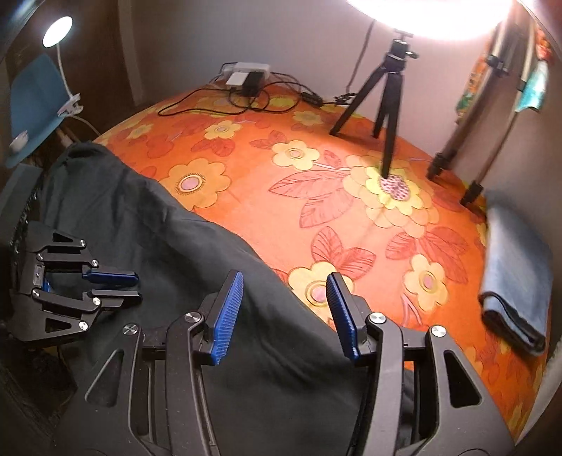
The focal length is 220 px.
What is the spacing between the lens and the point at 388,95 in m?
0.233

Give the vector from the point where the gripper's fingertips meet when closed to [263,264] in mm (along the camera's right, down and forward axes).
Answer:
(-16, 0, 58)

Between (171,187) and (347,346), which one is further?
(171,187)

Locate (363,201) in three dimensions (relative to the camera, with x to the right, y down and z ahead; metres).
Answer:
(0.105, -0.027, 0.265)

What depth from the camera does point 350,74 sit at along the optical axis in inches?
13.43

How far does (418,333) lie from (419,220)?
0.232m

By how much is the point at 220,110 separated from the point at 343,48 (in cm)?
27.8

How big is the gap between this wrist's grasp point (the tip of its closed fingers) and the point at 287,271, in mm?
79

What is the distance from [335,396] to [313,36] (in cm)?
54.4

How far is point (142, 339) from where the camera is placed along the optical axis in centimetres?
6.3

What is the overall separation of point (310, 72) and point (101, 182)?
0.461m

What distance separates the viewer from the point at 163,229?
20.0 cm

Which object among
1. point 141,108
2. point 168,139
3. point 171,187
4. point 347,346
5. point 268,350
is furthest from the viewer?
point 141,108

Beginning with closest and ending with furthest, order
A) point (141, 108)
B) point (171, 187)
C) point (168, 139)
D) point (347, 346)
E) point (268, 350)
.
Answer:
point (347, 346) < point (268, 350) < point (171, 187) < point (168, 139) < point (141, 108)

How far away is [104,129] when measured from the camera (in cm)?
103.3

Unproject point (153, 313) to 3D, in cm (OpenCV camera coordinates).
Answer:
(-11.6, 8.3, 16.0)

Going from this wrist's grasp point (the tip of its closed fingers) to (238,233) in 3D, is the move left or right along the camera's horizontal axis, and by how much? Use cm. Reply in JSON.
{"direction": "left", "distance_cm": 4.6}

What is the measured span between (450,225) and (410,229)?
0.087 meters

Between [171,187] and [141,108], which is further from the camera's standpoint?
[141,108]

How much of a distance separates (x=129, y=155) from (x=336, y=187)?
35.6cm

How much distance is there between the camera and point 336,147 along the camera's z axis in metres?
0.328

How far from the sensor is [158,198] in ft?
0.767

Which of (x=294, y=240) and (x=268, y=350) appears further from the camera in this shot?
(x=294, y=240)

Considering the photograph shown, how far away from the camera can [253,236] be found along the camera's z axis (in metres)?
0.228

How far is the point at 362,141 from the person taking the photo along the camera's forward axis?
1.134ft

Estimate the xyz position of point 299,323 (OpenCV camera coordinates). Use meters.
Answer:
(0.014, 0.077, 0.153)

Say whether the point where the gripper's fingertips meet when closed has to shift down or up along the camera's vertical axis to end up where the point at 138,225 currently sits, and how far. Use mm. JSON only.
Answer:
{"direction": "up", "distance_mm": 33}
